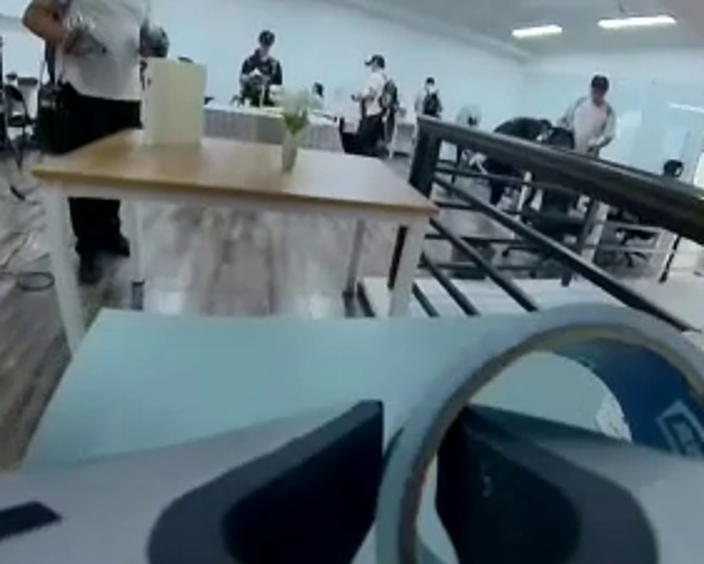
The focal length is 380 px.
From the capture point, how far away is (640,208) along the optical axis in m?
0.606

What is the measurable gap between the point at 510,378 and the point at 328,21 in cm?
584.6

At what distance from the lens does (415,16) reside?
4753 mm

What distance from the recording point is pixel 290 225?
289.8cm

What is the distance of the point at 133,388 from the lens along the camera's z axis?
362 millimetres

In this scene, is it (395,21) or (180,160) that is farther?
(395,21)

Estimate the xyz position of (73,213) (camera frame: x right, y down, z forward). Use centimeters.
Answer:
(-154.1, -31.7, 186.1)

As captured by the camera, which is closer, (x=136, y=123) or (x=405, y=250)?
(x=405, y=250)

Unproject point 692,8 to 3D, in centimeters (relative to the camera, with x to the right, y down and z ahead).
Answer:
(225.5, -175.3, 147.1)

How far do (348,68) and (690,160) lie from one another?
511.3 centimetres

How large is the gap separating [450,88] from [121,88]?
16.526 ft

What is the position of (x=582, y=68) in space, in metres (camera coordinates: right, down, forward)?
(3.511, -3.200, 4.490)

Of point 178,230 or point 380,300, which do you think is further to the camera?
point 178,230

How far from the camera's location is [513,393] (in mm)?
433

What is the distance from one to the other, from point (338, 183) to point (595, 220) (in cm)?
194.5

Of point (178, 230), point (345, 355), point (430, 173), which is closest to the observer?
point (345, 355)

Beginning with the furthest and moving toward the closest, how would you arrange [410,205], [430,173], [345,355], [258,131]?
[258,131]
[430,173]
[410,205]
[345,355]

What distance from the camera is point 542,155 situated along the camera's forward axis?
2.901 feet

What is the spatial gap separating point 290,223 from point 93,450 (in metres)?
2.744

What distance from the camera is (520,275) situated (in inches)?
106.72

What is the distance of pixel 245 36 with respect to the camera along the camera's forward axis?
4.799m

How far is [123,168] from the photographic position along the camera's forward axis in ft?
3.304

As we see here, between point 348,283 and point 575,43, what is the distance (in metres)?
5.524
